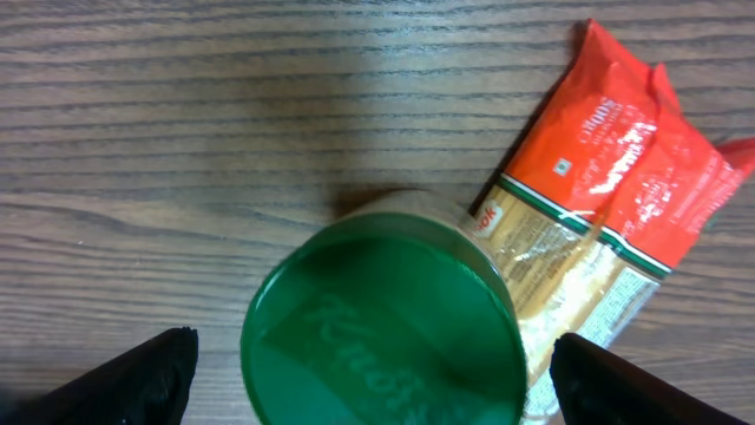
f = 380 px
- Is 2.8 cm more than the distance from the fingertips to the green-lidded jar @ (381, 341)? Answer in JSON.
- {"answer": true}
